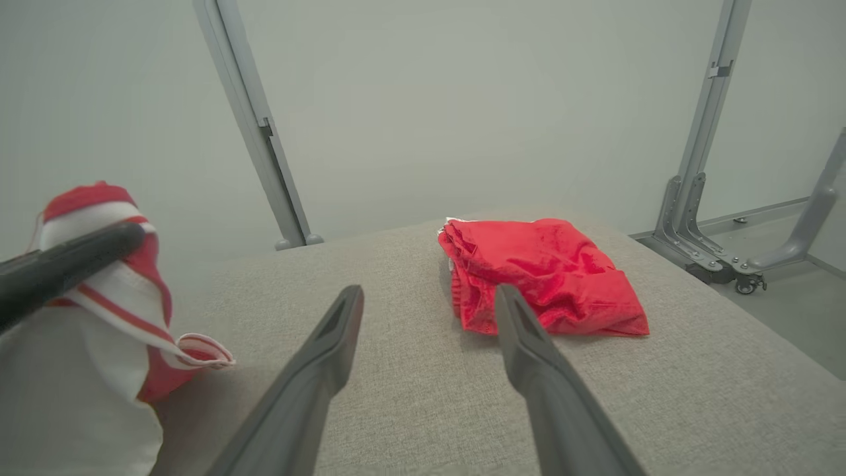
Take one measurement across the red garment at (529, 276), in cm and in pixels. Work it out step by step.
Real span ~ 14.2 cm
Endpoints: (452, 276), (626, 277)
Span in the image = sqrt((626 - 452)**2 + (277 - 276)**2) = 174 px
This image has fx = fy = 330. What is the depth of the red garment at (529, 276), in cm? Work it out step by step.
Depth = focal length * real span / span in the image = 330 * 14.2 / 174 = 26.9 cm
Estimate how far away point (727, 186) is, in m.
0.867
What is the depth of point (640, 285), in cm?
30.4
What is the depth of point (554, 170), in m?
0.801
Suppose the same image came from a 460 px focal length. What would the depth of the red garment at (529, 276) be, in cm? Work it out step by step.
Depth = focal length * real span / span in the image = 460 * 14.2 / 174 = 37.5 cm
